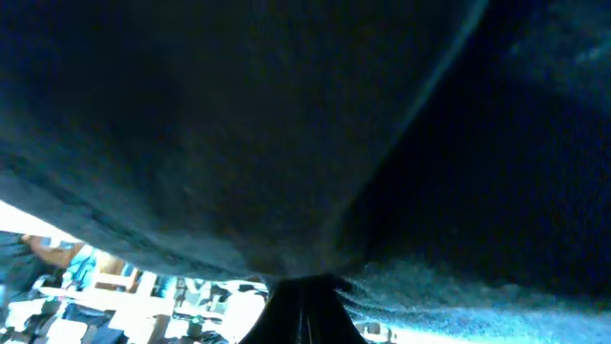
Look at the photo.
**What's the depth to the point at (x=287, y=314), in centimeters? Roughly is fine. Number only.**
6

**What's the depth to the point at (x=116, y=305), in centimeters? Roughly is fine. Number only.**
195

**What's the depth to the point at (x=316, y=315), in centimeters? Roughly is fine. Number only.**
6

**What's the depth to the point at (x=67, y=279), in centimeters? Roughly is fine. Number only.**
194

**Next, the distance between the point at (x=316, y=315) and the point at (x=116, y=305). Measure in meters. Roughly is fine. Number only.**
2.38

